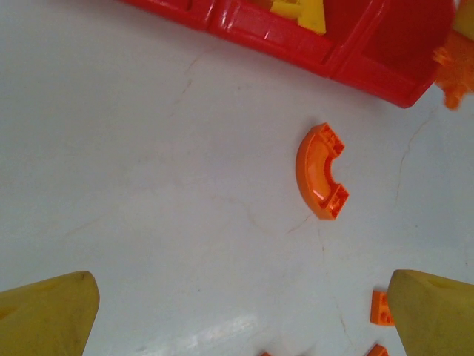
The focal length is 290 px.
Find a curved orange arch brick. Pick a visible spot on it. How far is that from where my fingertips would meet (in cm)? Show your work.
Where the fingertips would meet: pixel (242, 286), depth ≈ 9.4 cm
Curved orange arch brick: pixel (322, 170), depth ≈ 26.6 cm
Forward = object depth - fingertip depth = 26.6 - 9.4 = 17.2 cm
Right of the fingertips ≈ 7.6 cm
Down from the fingertips ≈ -4.1 cm
Straight-line distance = √(forward² + right² + down²) = √(17.2² + 7.6² + (-4.1)²) = 19.2 cm
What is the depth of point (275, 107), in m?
0.262
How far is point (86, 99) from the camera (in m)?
0.187
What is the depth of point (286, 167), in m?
0.260
